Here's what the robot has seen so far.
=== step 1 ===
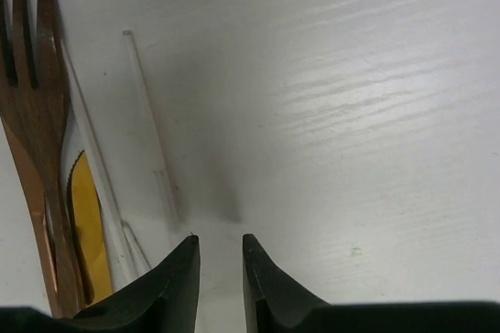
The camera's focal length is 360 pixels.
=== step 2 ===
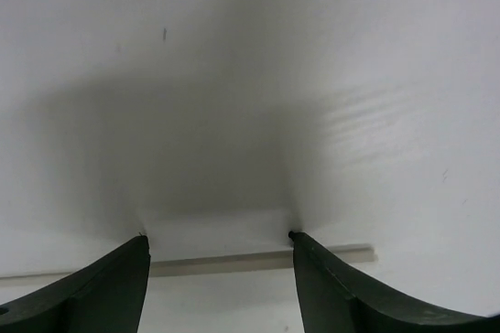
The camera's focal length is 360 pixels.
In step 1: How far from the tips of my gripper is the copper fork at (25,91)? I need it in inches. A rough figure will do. 3 in
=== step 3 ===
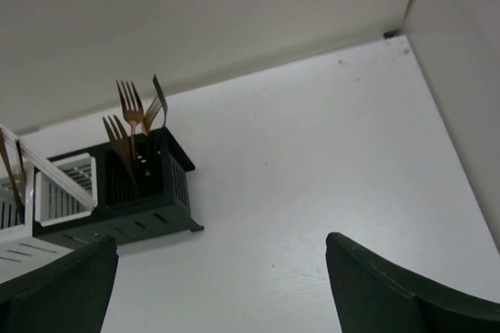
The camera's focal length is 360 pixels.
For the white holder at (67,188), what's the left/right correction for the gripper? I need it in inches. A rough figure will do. left by 9 in
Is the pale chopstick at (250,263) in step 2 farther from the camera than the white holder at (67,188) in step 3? no
